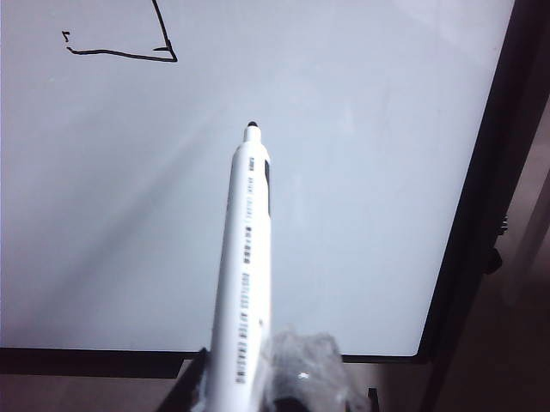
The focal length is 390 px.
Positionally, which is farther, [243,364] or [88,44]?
[88,44]

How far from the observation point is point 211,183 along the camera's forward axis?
0.364 metres

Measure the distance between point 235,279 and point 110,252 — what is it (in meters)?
0.372

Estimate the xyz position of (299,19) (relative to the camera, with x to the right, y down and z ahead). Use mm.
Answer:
(13, -128, 271)

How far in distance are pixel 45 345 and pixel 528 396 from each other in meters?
1.304

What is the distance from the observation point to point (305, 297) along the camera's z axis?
462 mm

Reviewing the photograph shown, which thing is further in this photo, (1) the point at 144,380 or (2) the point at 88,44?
(1) the point at 144,380

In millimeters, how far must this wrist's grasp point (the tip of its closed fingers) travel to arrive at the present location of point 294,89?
242

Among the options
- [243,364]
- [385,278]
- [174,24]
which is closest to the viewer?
[243,364]

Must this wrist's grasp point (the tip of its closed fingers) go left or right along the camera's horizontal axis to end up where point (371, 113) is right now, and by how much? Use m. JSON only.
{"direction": "right", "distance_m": 0.082}

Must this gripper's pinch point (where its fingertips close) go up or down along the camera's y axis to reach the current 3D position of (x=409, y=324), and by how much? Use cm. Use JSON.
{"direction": "down", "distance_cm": 10.9}

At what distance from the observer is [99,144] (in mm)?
339

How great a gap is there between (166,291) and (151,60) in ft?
0.903

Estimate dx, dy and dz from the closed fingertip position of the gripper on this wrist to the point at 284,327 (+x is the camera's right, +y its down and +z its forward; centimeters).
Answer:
(1.5, 11.9, 40.2)

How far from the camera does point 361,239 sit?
1.313 feet

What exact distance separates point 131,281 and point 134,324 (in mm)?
81

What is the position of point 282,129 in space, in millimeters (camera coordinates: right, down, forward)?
(2, -63, 323)

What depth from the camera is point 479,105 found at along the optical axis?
30.5cm

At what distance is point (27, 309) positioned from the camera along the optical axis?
49.7 cm

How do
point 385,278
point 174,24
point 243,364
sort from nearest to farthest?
point 243,364
point 174,24
point 385,278

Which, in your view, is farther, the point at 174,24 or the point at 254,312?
the point at 174,24

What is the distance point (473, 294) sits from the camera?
0.416 meters

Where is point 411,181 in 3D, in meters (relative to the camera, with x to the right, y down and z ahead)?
(0.118, -0.021, 0.353)

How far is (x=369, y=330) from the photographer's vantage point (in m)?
0.493

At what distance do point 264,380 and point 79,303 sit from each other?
1.567 feet

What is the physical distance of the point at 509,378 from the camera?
4.020 feet

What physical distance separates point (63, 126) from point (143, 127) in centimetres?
6.7
